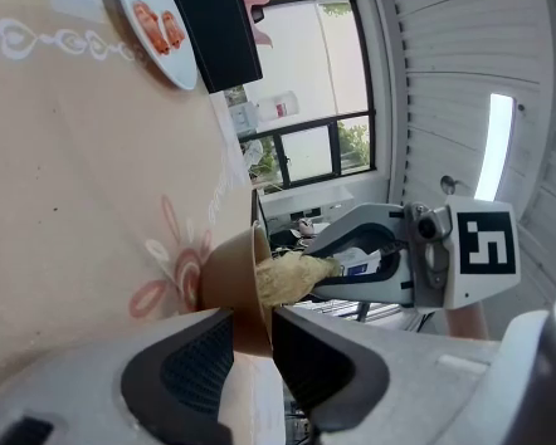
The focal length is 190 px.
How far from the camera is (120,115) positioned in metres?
0.075

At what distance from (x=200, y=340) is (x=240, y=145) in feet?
9.596

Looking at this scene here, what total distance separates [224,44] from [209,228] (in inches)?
11.08

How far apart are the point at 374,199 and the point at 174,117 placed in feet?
12.097

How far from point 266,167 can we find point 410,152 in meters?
2.331

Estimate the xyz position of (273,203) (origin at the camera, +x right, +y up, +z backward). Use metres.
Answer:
(-0.068, 0.311, -3.008)

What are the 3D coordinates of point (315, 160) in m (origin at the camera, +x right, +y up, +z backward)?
(0.625, 1.026, -3.056)

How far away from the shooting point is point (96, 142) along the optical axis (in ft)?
0.194

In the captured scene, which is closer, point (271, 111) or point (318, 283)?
point (318, 283)

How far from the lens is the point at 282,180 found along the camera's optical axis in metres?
3.190

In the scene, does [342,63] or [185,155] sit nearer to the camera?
[185,155]

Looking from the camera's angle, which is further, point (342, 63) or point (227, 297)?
point (342, 63)

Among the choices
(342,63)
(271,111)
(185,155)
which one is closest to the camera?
(185,155)

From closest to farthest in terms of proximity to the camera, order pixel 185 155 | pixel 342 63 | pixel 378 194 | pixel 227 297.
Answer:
pixel 227 297, pixel 185 155, pixel 342 63, pixel 378 194

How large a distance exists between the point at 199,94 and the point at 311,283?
0.275 metres

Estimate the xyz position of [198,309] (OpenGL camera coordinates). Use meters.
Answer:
(-0.056, -0.064, -0.122)

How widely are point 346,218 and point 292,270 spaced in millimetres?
81

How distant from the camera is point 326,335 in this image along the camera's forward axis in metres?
0.078

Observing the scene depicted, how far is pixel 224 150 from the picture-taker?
12.21 inches

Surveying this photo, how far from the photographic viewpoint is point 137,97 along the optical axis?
91 mm

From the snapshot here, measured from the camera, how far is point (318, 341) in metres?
0.075

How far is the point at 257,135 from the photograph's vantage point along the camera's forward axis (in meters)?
2.700

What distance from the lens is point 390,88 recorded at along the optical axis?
2.236 meters
